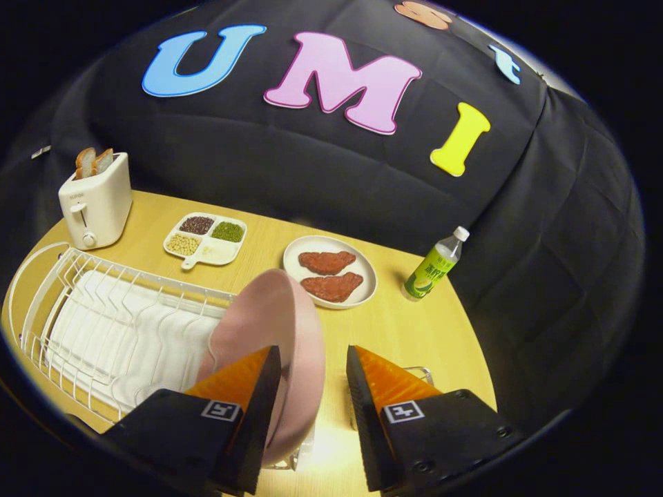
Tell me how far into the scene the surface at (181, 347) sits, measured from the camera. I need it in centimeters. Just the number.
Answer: 22.3
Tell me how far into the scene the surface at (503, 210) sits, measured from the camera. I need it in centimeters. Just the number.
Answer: 69.7
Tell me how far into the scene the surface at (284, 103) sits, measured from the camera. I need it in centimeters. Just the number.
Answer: 40.3
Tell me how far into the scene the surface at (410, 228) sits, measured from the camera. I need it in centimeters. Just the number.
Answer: 73.8
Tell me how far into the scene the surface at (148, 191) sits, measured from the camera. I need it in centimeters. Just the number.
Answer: 47.2
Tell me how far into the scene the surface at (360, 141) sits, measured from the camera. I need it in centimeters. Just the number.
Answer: 50.3
